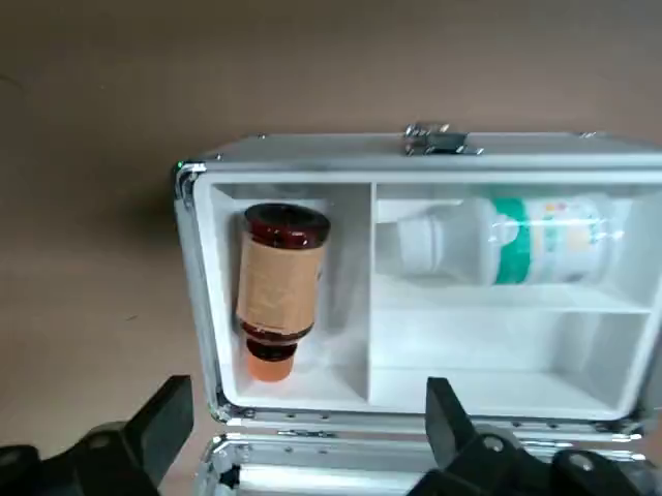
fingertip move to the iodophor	left 1.8 centimeters, then up 3.2 centimeters, then forward 4.6 centimeters
